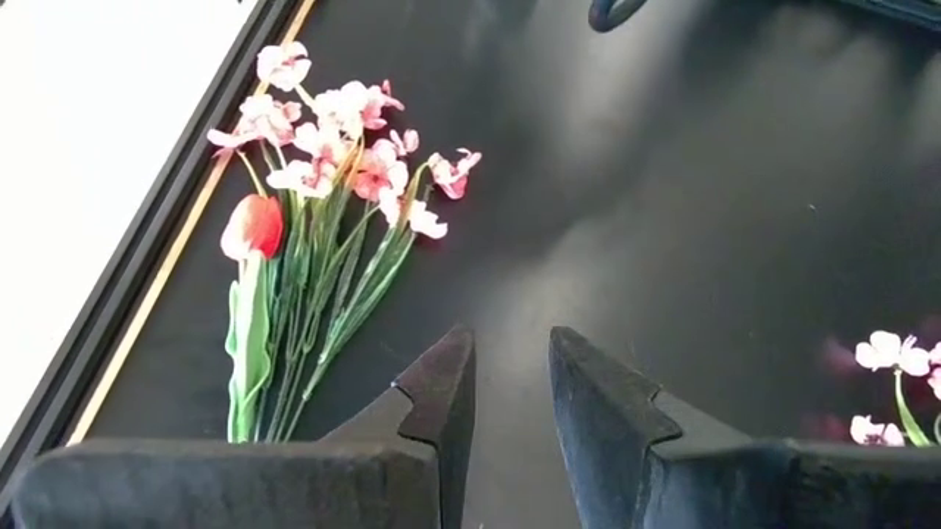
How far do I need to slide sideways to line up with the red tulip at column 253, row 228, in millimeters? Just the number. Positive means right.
-143

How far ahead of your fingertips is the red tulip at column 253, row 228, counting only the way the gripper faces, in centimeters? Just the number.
17.9

